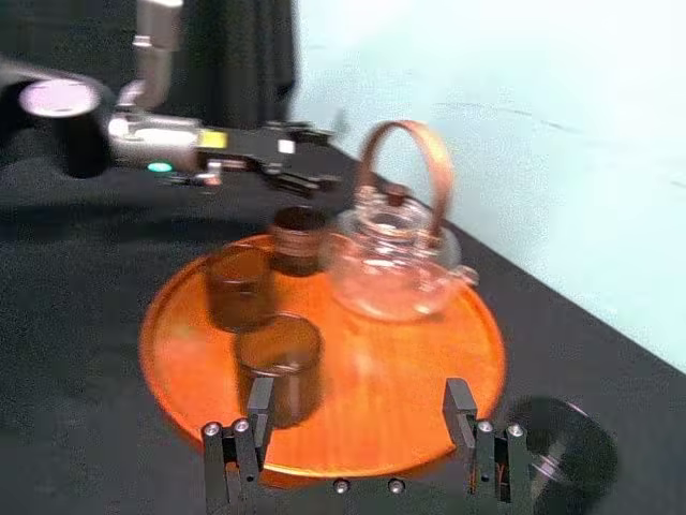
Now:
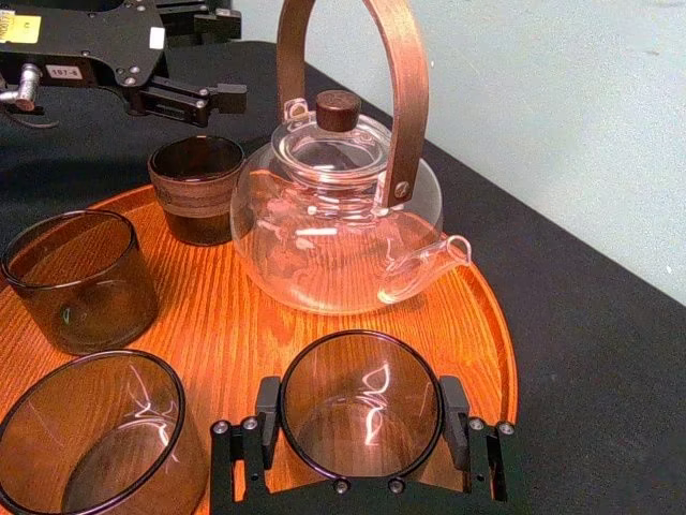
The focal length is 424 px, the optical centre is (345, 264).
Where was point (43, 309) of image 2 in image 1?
[222, 296]
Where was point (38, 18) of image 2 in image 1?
[224, 134]
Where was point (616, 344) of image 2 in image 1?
[570, 351]
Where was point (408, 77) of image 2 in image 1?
[441, 180]
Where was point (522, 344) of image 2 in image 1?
[507, 346]
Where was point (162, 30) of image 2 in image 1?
[290, 142]
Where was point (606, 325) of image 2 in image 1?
[564, 340]
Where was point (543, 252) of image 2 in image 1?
[525, 295]
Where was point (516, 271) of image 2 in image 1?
[505, 305]
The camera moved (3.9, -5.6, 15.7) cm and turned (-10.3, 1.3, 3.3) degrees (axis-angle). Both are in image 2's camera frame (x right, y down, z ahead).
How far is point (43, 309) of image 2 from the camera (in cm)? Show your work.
Same point in image 1: (222, 296)
Lens distortion: small
Corrected for the turn = (222, 296) rotated by (10.3, -1.3, -3.3) degrees = (211, 227)
Disparity in x = 211 − 43 = 168 px
Pixels from centre = 211 − 345 = -134 px
Depth = (focal length × move right − pixels from centre × move ahead) ÷ disparity = (424 × 3.9 − (-134) × 15.7) ÷ 168 = (1653.6 − (-2103.8)) ÷ 168 = 3757.4 ÷ 168 = 22.4 cm
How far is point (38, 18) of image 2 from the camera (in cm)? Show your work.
Same point in image 1: (224, 134)
Lens distortion: small
Corrected for the turn = (224, 134) rotated by (10.3, -1.3, -3.3) degrees = (194, 52)
Disparity in x = 194 − 38 = 156 px
Pixels from centre = 194 − 345 = -151 px
Depth = (focal length × move right − pixels from centre × move ahead) ÷ disparity = (424 × 3.9 − (-151) × 15.7) ÷ 156 = (1653.6 − (-2370.7)) ÷ 156 = 4024.3 ÷ 156 = 25.8 cm
